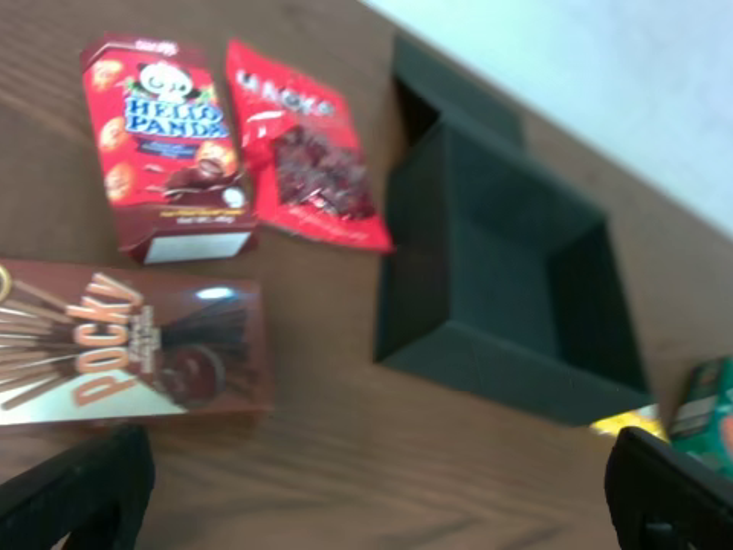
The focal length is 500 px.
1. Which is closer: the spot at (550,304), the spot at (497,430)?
the spot at (497,430)
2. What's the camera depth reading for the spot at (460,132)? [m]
0.388 m
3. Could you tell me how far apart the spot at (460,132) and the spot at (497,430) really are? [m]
0.232 m
